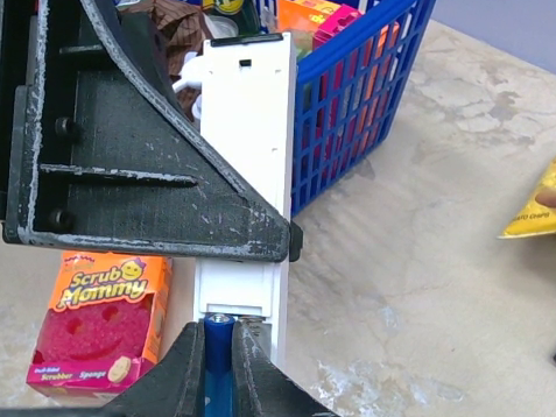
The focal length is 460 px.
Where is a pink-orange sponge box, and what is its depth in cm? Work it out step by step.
Location: (101, 330)
Edge pixels: (45, 316), (160, 335)
Size in pixels = √((160 − 45)² + (335 − 316)²) = 117 px
Real size ≈ 10.8 cm
Depth = focal length × real size ÷ size in pixels = 460 × 10.8 ÷ 117 = 42.5 cm
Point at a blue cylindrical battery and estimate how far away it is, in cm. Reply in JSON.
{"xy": [218, 324], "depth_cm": 14.5}
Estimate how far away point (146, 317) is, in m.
0.406
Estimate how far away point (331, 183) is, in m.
0.480
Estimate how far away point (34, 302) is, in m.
0.484
